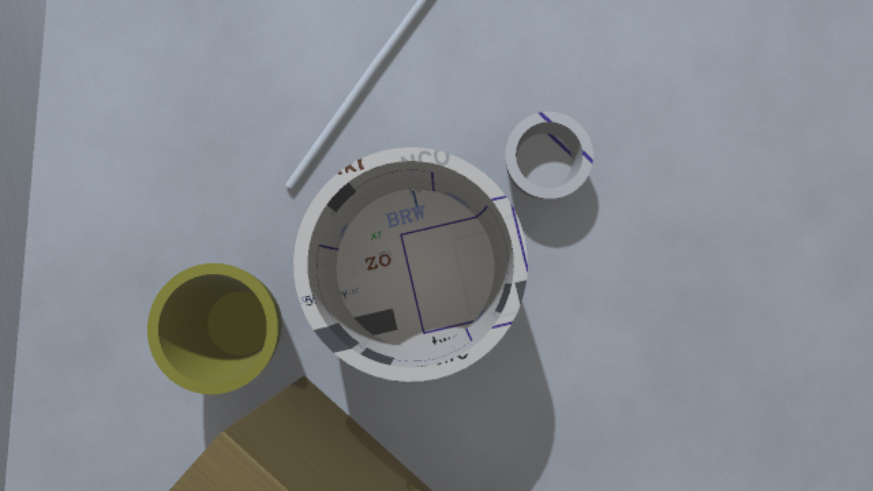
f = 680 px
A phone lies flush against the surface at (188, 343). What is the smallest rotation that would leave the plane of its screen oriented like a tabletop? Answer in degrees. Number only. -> 78
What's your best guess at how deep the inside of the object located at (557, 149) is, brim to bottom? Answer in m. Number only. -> 0.013
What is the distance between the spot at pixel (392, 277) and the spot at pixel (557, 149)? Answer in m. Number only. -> 0.086
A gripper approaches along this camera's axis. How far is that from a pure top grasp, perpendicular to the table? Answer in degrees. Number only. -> 3
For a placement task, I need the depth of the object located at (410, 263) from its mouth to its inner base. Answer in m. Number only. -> 0.053
